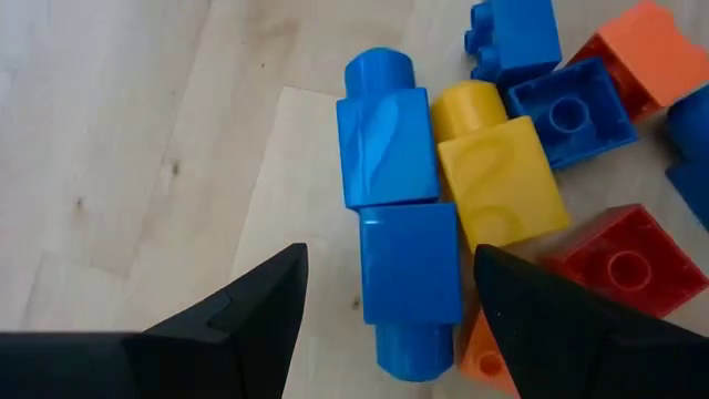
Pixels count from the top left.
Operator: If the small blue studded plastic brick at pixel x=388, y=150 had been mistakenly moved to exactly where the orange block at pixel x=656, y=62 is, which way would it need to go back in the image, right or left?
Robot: left
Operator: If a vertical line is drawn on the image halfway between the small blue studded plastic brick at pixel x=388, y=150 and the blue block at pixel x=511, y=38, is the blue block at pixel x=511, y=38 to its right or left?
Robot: right
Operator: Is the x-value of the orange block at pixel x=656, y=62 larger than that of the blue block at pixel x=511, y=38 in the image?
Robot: yes
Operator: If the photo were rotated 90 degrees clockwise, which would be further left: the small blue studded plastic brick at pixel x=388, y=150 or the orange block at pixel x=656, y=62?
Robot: the small blue studded plastic brick
